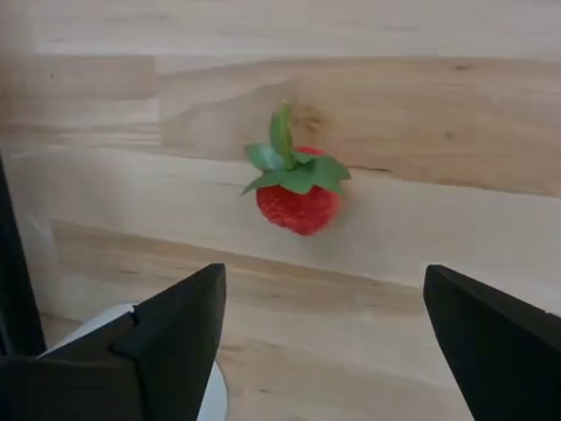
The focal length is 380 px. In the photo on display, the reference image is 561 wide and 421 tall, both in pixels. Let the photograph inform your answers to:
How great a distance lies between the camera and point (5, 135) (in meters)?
0.21

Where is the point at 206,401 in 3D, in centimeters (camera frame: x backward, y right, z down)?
(-24.2, -4.8, 12.3)

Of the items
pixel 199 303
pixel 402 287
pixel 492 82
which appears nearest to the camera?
pixel 199 303

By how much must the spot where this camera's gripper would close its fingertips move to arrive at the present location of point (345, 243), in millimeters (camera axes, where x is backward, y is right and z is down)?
(-63, 16, -5)

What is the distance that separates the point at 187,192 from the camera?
187mm

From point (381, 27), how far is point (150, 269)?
0.17 metres

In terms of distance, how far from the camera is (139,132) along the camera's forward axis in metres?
0.18

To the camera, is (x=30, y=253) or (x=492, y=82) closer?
(x=492, y=82)

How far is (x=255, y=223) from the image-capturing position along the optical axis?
18.3cm

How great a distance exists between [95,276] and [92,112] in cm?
10.0

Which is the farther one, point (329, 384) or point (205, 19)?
point (329, 384)

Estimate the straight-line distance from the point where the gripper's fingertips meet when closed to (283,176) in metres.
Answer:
0.05

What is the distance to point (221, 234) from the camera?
0.19 meters

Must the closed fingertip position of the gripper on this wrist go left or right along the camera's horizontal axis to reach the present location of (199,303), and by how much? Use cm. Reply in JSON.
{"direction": "left", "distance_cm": 3.1}

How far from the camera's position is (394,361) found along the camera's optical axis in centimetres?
18.8

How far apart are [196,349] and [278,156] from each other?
86 millimetres

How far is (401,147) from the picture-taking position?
5.86 inches

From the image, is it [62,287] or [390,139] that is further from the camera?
[62,287]

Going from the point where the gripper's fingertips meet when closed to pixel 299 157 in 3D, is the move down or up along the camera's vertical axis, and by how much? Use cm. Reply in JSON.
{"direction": "up", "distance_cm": 4.1}

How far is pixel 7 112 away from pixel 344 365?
223mm

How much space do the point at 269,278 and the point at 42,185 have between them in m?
0.14

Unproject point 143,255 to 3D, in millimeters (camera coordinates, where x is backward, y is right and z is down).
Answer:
(-212, -76, 25)

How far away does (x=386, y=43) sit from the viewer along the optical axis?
13.7 cm

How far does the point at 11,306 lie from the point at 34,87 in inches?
5.61

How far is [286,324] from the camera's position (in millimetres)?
200

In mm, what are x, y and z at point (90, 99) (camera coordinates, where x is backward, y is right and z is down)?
(-185, -91, -53)

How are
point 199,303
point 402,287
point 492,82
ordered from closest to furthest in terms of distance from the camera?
1. point 199,303
2. point 492,82
3. point 402,287
